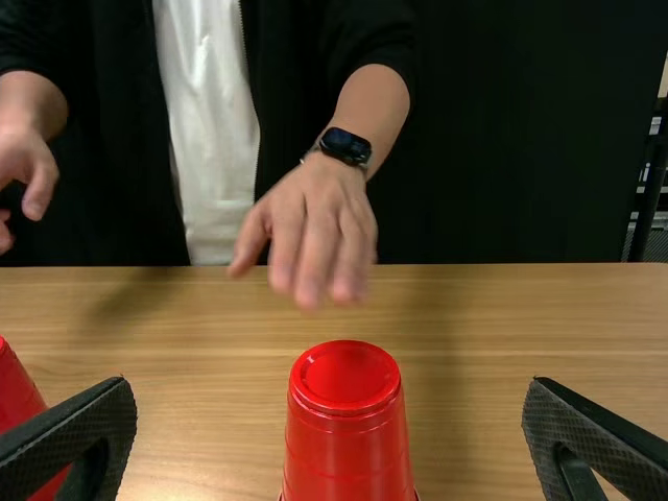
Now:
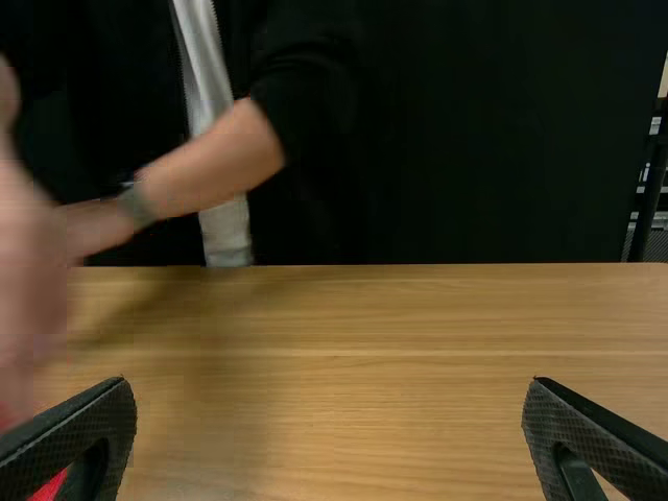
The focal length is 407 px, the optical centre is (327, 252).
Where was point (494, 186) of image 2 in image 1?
[494, 186]
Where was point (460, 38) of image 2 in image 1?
[460, 38]
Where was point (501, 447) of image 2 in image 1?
[501, 446]
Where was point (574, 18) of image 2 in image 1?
[574, 18]
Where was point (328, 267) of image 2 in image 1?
hidden
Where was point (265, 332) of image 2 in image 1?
[265, 332]
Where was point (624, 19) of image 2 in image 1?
[624, 19]
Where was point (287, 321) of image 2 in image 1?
[287, 321]
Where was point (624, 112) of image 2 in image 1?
[624, 112]
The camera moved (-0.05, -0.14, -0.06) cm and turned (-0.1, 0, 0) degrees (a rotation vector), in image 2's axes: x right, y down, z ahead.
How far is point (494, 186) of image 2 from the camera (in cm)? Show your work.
Match in image 1: (494, 186)
Lens distortion: small
Corrected for the turn = (494, 186) rotated by (0.1, 0, 0) degrees = (494, 185)
Parallax in y = 185 - 186 = -1 px, too small to triangulate
Depth ~ 77.1 cm
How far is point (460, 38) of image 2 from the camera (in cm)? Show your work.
Match in image 1: (460, 38)
Lens distortion: small
Corrected for the turn = (460, 38) rotated by (0.1, 0, 0) degrees = (460, 37)
Parallax in y = 37 - 38 = -1 px, too small to triangulate
Depth ~ 68.2 cm
